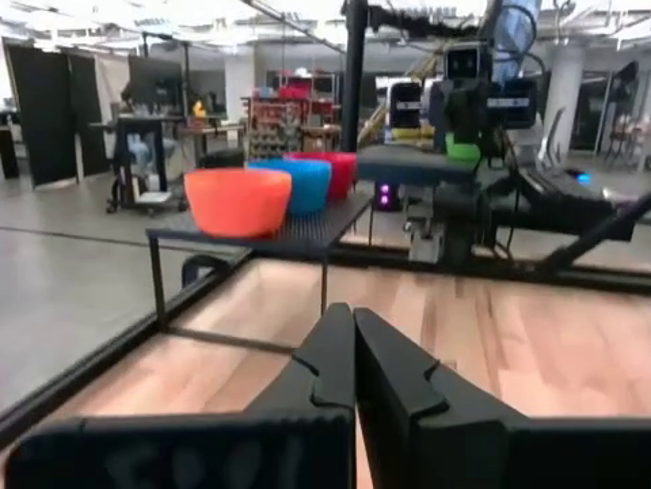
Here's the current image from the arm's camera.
### Compare the depth of the point at (x=147, y=361) and the point at (x=240, y=25); which is closer to the camera?
Options: the point at (x=240, y=25) | the point at (x=147, y=361)
the point at (x=147, y=361)

### Compare the depth of the point at (x=315, y=237) and the point at (x=121, y=302); which is closer to the camera?
Options: the point at (x=315, y=237) | the point at (x=121, y=302)
the point at (x=315, y=237)

### Compare the depth of the point at (x=324, y=113) and the point at (x=148, y=166); which is closer to the camera?
Options: the point at (x=148, y=166) | the point at (x=324, y=113)
the point at (x=148, y=166)

### What is the depth value of the point at (x=69, y=38)?
Options: 6.3 metres | 4.1 metres | 9.5 metres
4.1 metres

